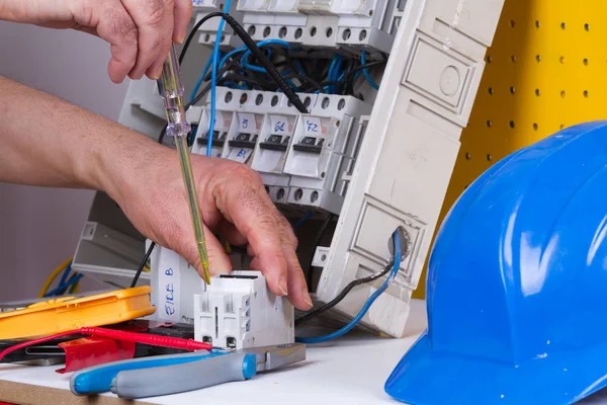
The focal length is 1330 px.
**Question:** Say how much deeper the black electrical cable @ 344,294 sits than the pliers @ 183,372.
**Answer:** 15.6 centimeters

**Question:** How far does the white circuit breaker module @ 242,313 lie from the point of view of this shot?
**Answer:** 89.5 centimeters

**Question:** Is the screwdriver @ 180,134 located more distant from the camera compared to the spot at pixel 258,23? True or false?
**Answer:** false

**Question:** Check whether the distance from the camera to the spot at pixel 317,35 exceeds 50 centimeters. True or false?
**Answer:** true

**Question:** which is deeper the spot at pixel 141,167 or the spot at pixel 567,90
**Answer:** the spot at pixel 567,90

